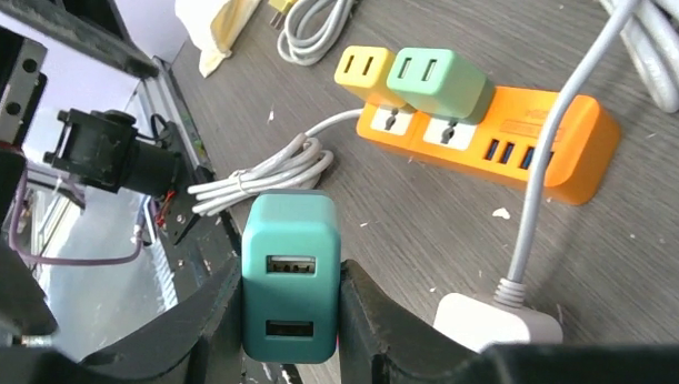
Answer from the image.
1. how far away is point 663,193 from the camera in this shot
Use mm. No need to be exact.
237 mm
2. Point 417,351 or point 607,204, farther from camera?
point 607,204
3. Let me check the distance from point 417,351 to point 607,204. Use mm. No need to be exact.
215 mm
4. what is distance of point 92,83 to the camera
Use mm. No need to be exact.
791 mm
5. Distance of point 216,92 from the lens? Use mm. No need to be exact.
606 mm
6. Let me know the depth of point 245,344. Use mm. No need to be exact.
122 mm
